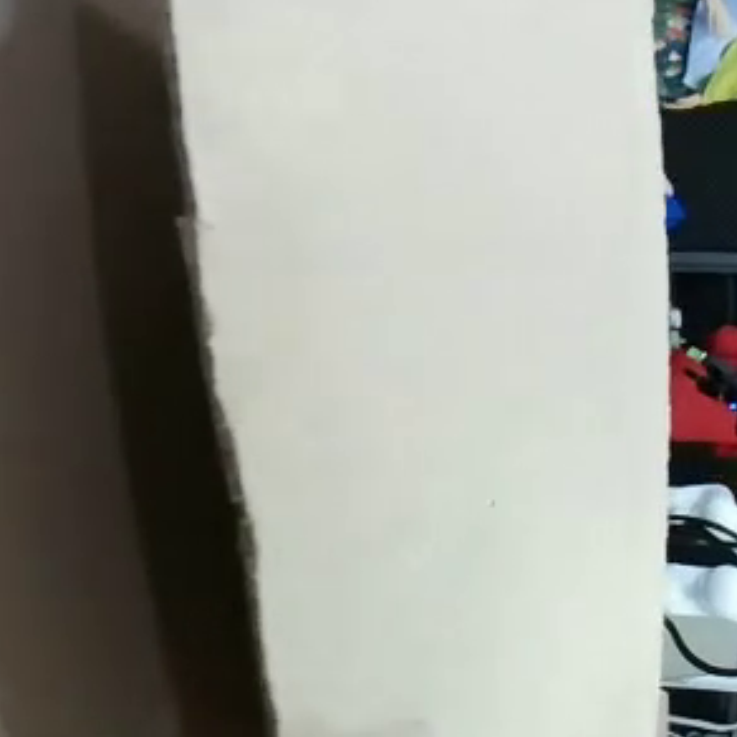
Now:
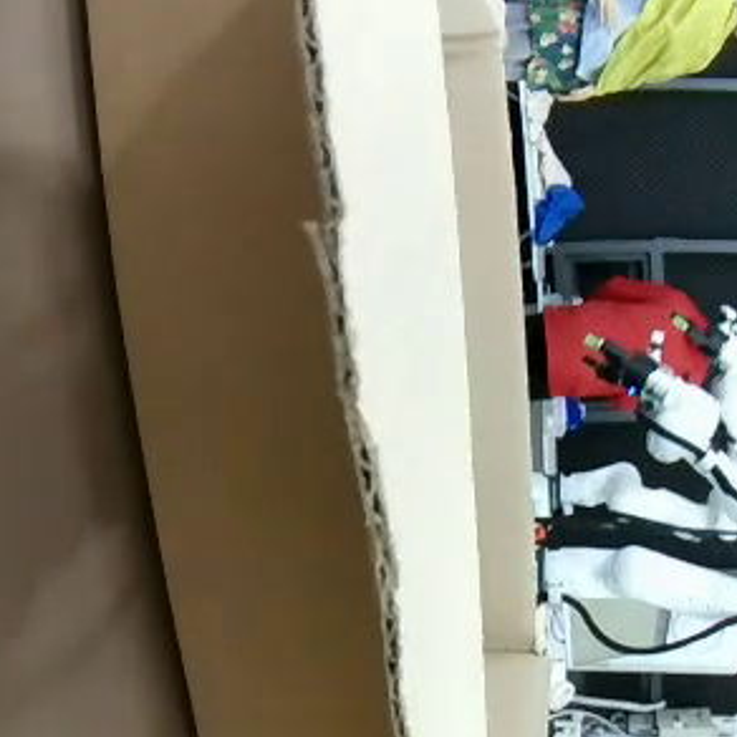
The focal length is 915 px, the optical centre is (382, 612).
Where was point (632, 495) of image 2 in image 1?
[726, 513]
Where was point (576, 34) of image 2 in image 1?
[684, 41]
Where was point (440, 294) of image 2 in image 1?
[641, 312]
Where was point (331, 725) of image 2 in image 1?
out of view
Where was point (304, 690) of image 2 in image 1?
hidden
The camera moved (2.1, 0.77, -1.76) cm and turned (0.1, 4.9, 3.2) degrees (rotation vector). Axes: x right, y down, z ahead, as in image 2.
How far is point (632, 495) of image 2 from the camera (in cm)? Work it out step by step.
In image 1: (726, 513)
Lens distortion: too large to triangulate
Depth ≈ 271.3 cm
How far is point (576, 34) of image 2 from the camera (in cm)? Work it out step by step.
In image 1: (684, 41)
Lens distortion: too large to triangulate
Depth ≈ 218.6 cm
